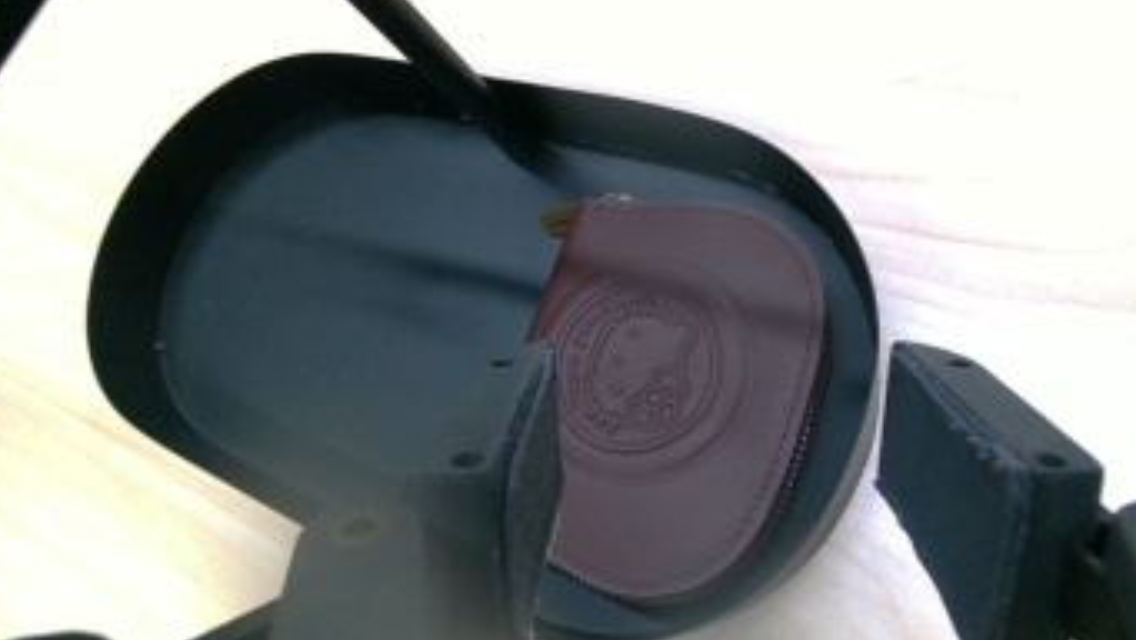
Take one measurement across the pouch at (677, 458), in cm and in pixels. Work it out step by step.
Real size ≈ 10.6 cm
Edges: (677, 201), (677, 601)
Size in pixels = 601 − 201 = 400 px
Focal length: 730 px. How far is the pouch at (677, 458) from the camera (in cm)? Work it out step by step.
Depth = focal length × real size / size in pixels = 730 × 10.6 / 400 = 19.3 cm
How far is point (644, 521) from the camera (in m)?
0.181
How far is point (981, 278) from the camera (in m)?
0.201
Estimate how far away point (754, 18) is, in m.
0.253
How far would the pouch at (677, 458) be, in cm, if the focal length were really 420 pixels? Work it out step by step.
Depth = focal length × real size / size in pixels = 420 × 10.6 / 400 = 11.1 cm
